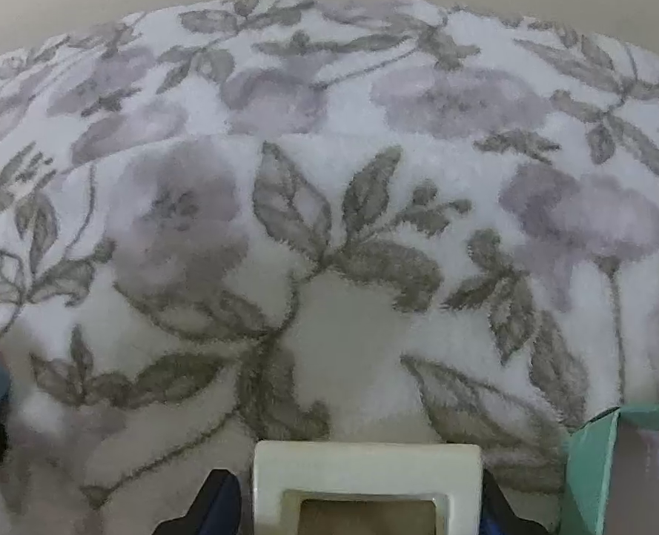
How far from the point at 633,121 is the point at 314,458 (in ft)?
0.696

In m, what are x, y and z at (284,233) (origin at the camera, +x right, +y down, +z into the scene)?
(-0.016, -0.012, 0.162)

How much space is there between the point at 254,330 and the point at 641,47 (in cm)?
29.1

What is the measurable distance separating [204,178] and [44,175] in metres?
0.106

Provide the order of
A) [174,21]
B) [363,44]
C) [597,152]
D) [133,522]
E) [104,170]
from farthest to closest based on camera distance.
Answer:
[174,21] → [363,44] → [104,170] → [597,152] → [133,522]

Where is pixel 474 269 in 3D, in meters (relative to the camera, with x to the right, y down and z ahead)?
(0.048, 0.000, 0.146)

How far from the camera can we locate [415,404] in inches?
4.94

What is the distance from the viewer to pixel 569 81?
19.8cm

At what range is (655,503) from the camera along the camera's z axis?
96 millimetres

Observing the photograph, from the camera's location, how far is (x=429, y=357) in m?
0.132

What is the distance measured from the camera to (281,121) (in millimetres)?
195

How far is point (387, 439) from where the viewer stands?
12.1 centimetres

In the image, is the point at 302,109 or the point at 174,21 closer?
the point at 302,109

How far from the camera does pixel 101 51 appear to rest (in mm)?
272

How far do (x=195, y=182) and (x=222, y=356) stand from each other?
0.077 meters

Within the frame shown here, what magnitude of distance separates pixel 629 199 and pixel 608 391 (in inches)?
3.34

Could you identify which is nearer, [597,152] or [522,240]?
[522,240]

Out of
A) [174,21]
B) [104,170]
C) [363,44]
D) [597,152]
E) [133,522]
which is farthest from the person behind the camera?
[174,21]

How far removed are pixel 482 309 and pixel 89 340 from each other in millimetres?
138

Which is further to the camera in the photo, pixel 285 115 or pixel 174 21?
pixel 174 21

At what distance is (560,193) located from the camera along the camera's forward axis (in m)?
0.160

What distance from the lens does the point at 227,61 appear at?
0.755ft

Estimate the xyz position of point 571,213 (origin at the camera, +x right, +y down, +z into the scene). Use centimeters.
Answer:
(9.0, -2.4, 15.5)
